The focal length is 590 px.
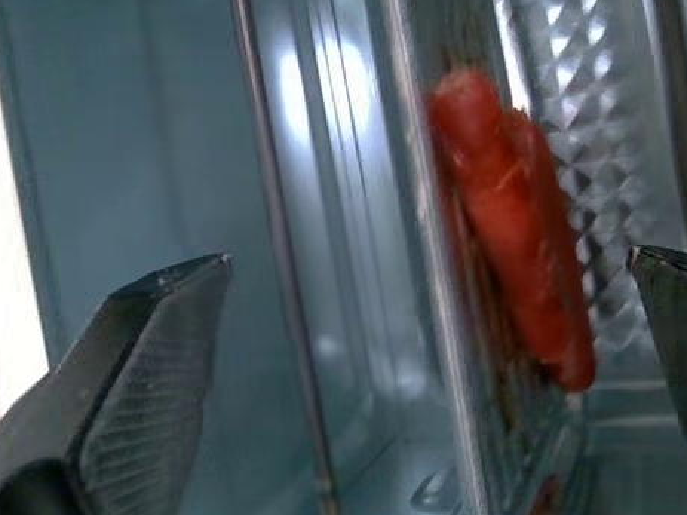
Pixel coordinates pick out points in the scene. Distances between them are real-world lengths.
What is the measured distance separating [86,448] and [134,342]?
1.3cm

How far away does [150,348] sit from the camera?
7.1 centimetres

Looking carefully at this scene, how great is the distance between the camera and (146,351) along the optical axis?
70mm

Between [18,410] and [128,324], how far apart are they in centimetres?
1.4

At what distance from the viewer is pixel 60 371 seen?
0.067 m

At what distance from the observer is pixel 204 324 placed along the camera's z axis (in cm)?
8.9

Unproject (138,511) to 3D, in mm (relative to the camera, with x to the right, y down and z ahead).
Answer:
(-23, 28, 69)

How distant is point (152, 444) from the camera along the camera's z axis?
0.071 metres

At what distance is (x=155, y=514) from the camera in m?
0.073

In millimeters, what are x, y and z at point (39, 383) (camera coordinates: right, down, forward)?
(-33, 14, 67)

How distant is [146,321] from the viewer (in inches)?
2.83

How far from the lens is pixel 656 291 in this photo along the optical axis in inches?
3.48

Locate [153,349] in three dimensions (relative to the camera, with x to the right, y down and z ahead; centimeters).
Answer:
(-2.2, 1.1, 7.2)

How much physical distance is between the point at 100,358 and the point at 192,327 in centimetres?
1.8

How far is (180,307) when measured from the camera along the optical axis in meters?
0.081
